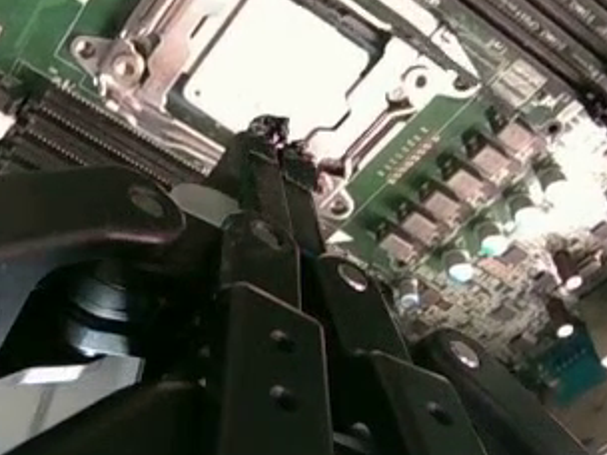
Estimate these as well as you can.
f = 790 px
### So how far away from us is the thin silvery metal cpu cover at (366, 50) in this picture (cm)? Leave out the unit.
22.2

### So how far away from us is point (194, 416) in this picture (cm)? Leave out the unit.
8.4

### So how far away from us is point (238, 24) in this picture (cm)? Leave out the unit.
21.4

### So how far away from us is point (428, 108) in this picture (cm)? Leave out the unit.
23.9

### So how far away from us is point (50, 100) in this picture (cm)? Leave out the unit.
23.1

